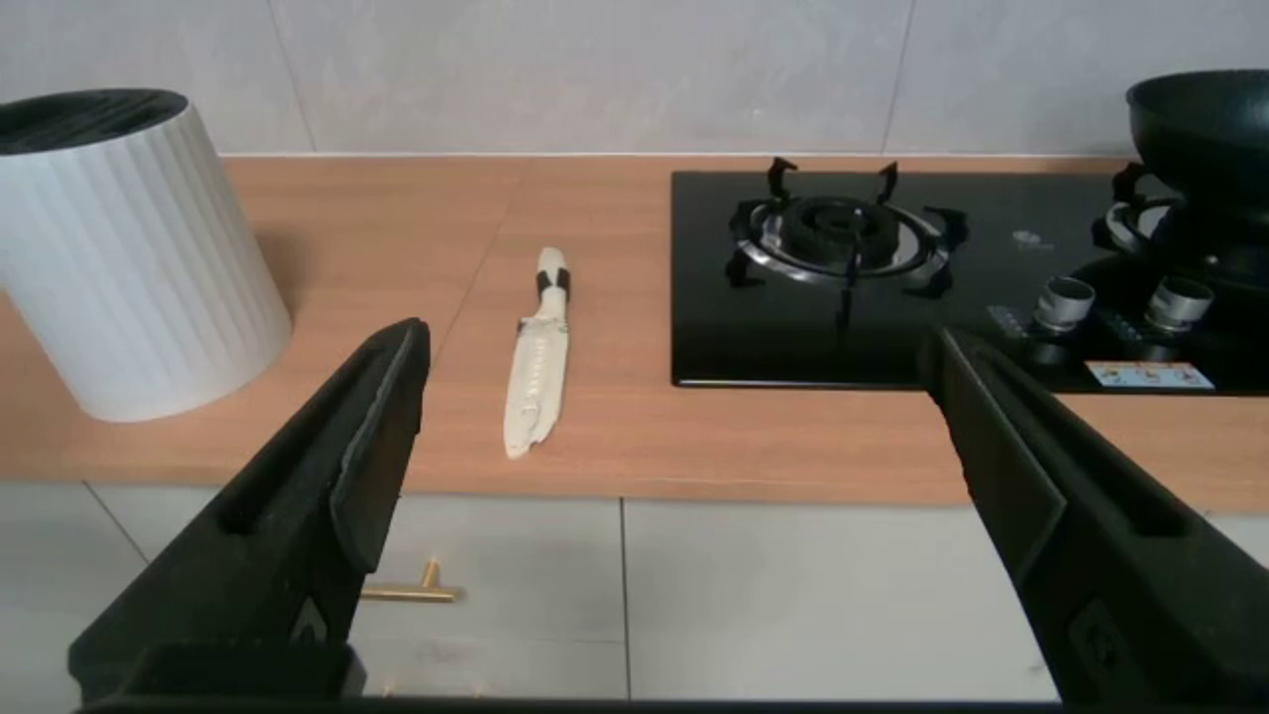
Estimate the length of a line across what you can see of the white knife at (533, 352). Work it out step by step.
Physical size ≈ 4.2 cm
Edge pixels: (515, 350), (566, 357)
Apparent size = √((566 − 515)² + (357 − 350)²) = 51 px
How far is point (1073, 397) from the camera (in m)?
0.473
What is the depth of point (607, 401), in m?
0.477
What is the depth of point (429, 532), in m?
0.494
